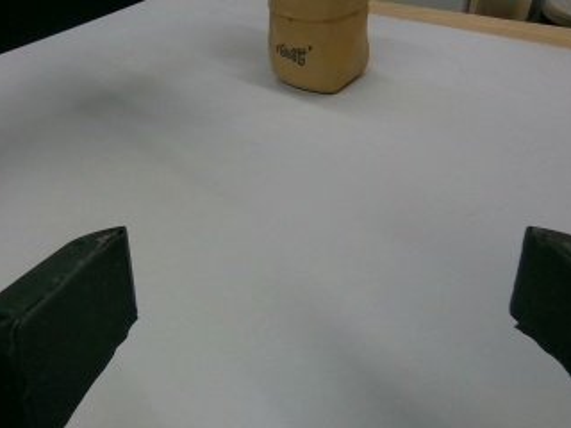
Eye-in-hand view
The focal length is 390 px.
Tell me if the surface at x=441, y=234 is farther away than the cup near x=320, y=45. True or false? False.
i need the depth for the surface at x=309, y=241
I need it in cm. No need to be exact. 21cm.
Pick the nearer of the surface at x=140, y=339 and the surface at x=293, y=134. The surface at x=140, y=339.
Next, the distance between the surface at x=82, y=143 and the surface at x=293, y=134. I need it in cm. No need to be exact. 17cm.
